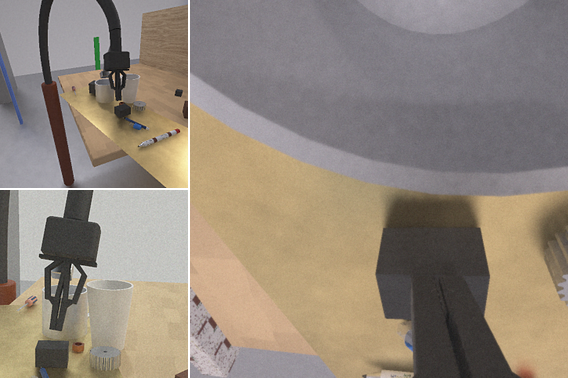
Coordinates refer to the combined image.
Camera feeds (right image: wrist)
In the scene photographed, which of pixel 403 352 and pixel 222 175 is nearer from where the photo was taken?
pixel 222 175

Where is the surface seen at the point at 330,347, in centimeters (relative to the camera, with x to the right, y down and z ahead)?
(-4.0, 13.1, 24.5)

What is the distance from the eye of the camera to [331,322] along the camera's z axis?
220 millimetres

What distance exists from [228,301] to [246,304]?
0.54 inches

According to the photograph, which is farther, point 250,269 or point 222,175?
point 250,269

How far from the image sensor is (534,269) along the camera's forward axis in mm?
157

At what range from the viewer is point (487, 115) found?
0.041 metres

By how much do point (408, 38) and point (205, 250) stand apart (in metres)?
0.176

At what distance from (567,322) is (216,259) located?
0.227m

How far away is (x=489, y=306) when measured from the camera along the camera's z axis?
18.3cm

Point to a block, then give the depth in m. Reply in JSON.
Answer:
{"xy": [429, 259], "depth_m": 0.132}

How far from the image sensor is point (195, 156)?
0.141 metres

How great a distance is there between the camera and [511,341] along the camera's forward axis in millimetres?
204

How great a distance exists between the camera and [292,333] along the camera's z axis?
23.9 cm

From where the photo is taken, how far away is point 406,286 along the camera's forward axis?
130 millimetres

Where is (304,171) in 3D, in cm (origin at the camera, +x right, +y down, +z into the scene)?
(-3.5, -0.8, 13.8)

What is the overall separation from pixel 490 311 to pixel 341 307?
0.100 meters
